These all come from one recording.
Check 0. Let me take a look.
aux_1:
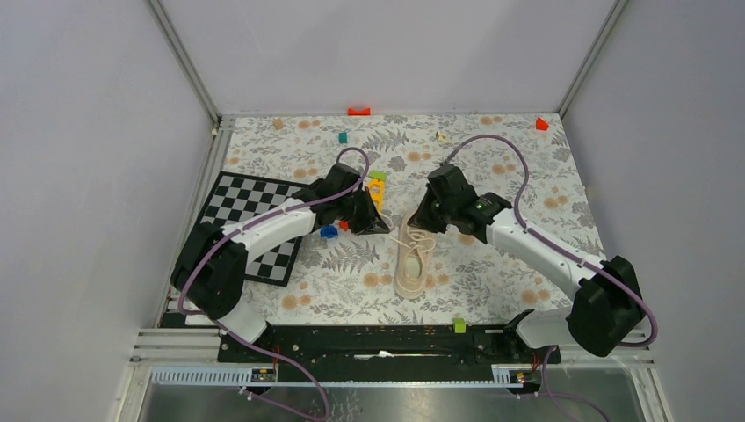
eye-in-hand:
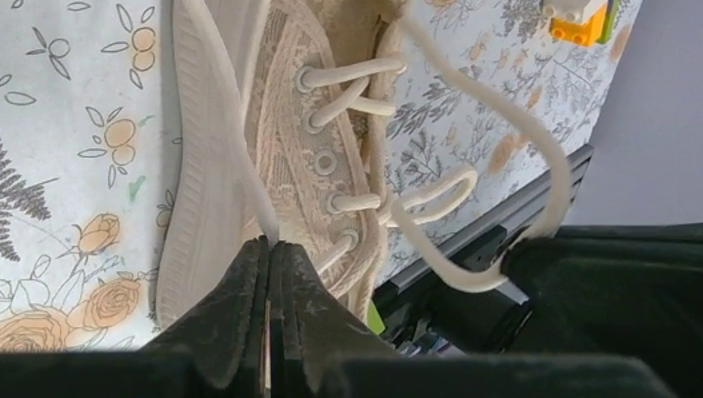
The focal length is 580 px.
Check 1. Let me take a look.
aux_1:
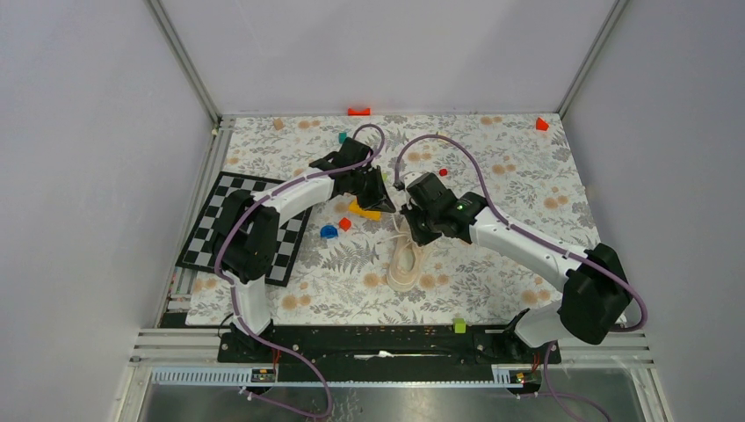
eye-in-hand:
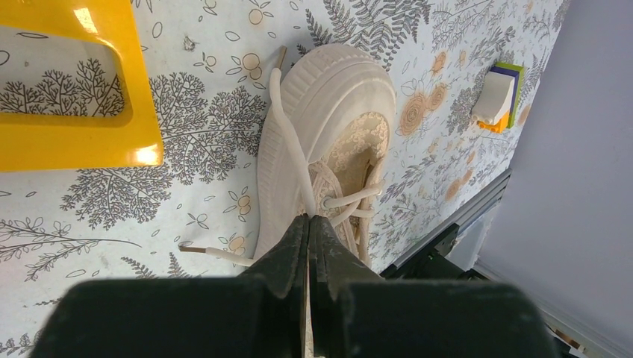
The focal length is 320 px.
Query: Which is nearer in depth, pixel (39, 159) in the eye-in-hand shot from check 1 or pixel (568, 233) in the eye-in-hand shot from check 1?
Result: Pixel (39, 159) in the eye-in-hand shot from check 1.
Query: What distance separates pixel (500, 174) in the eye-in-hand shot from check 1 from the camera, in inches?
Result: 25.6 inches.
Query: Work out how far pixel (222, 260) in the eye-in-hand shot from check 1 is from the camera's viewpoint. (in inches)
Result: 9.6 inches.
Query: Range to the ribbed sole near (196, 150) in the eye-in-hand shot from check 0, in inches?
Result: 8.9 inches.
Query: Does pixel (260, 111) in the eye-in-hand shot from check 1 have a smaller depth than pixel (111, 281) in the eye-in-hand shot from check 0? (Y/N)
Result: Y.
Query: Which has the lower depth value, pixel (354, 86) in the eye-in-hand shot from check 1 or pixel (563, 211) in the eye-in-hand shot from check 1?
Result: Pixel (354, 86) in the eye-in-hand shot from check 1.
